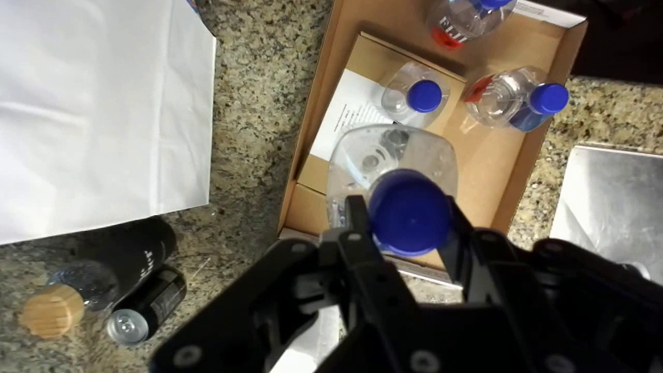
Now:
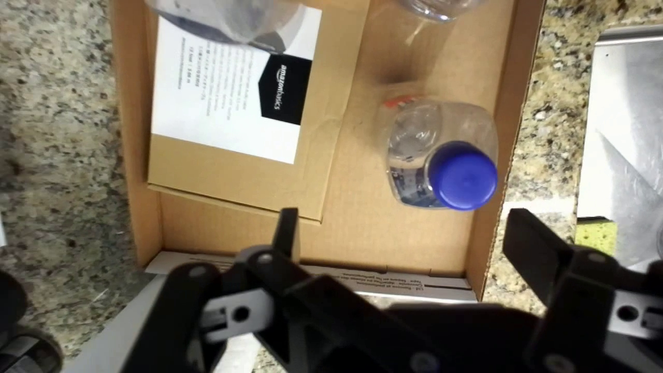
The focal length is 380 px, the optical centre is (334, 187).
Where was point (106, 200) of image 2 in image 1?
[255, 188]
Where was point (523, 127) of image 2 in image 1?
[525, 191]
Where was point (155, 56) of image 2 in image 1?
[320, 108]
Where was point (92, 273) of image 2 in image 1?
[228, 235]
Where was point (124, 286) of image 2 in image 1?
[247, 247]
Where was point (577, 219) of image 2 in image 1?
hidden
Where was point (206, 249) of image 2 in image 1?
[312, 231]
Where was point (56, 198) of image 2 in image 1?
[222, 180]
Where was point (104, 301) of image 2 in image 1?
[229, 255]
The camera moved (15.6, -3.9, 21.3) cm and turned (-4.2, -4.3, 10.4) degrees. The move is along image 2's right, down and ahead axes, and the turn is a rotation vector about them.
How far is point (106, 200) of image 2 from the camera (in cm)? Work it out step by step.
In image 1: (255, 188)
Lens distortion: small
With the camera's turn undone = (255, 188) rotated by (4.2, 4.3, -10.4) degrees = (283, 172)
Parallax in x = 283 - 106 = 177 px
Pixels from centre = 283 - 334 = -51 px
Depth = (focal length * move right - pixels from centre * move ahead) / parallax = (380 * 15.6 - (-51) * 21.3) / 177 = (5928 - (-1086.3)) / 177 = 7014.3 / 177 = 39.6 cm
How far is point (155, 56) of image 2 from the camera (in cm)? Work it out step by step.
In image 1: (320, 108)
Lens distortion: small
With the camera's turn undone = (320, 108) rotated by (4.2, 4.3, -10.4) degrees = (332, 80)
Parallax in x = 332 - 155 = 177 px
Pixels from centre = 332 - 334 = -2 px
Depth = (focal length * move right - pixels from centre * move ahead) / parallax = (380 * 15.6 - (-2) * 21.3) / 177 = (5928 - (-42.6)) / 177 = 5970.6 / 177 = 33.7 cm
